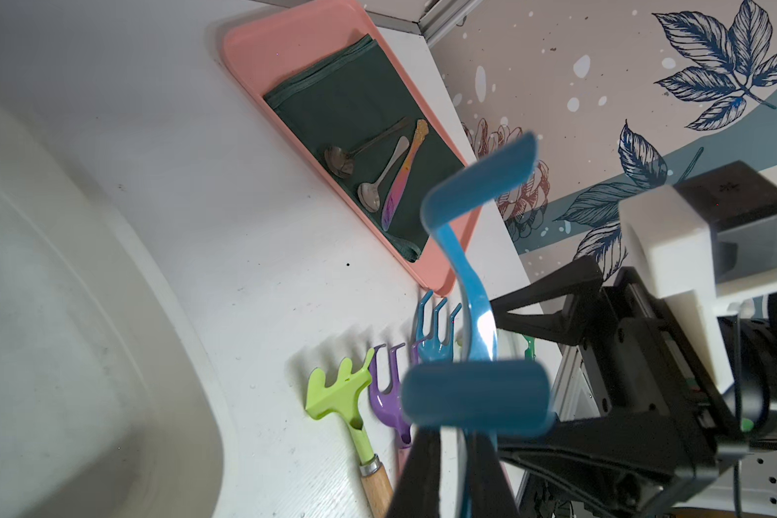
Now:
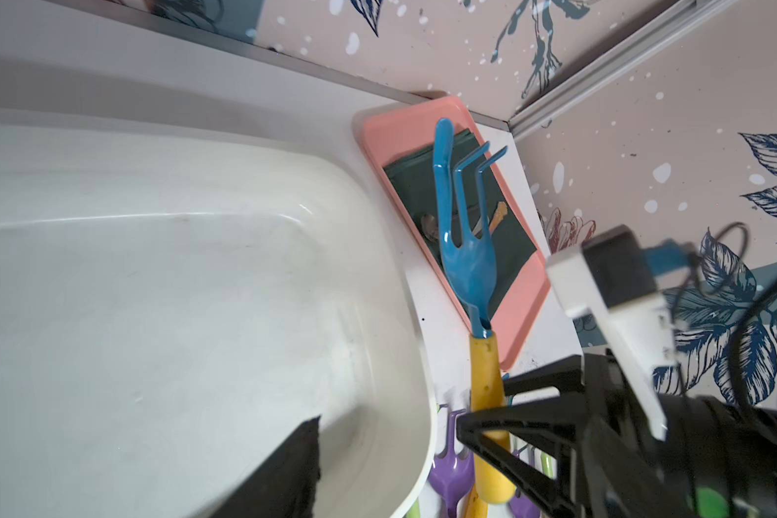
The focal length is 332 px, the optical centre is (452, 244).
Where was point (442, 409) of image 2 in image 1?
[381, 350]
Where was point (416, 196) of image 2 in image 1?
[314, 126]
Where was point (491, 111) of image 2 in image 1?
[395, 10]
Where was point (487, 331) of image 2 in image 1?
moved
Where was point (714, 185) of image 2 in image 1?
[630, 74]
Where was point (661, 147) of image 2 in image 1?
[580, 37]
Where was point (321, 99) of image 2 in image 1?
[150, 9]
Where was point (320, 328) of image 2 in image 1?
[219, 300]
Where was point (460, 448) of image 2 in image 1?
[405, 378]
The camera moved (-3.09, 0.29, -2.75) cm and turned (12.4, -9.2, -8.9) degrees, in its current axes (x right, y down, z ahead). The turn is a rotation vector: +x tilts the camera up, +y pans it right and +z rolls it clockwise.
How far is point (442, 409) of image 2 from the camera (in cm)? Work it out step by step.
Match in image 1: (381, 350)
Lens distortion: small, but non-square pixels can throw off triangulation
Estimated depth ≈ 39.4 cm
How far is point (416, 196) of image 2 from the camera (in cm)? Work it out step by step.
Match in image 1: (314, 126)
Lens distortion: small, but non-square pixels can throw off triangulation
Estimated depth ≈ 45.0 cm
